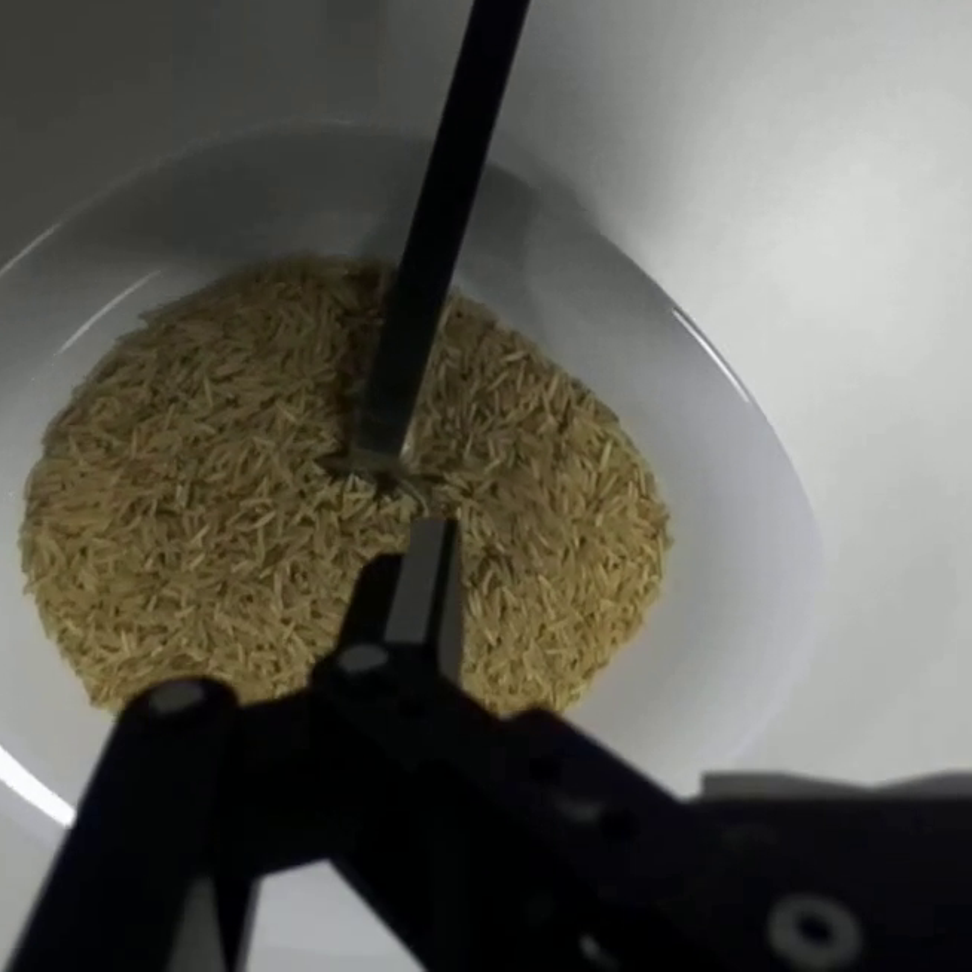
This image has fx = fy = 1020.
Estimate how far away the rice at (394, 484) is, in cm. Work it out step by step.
Actual size ≈ 15.1 cm
Opposite edges: (27, 482), (656, 487)
Apparent size = √((656 - 27)² + (487 - 482)²) = 629 px
Distance from the camera = focal length · actual size / apparent size = 1020 · 15.1 / 629 = 24.5 cm
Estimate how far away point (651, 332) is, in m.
0.230
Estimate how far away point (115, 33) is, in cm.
21.8
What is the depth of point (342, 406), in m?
0.246
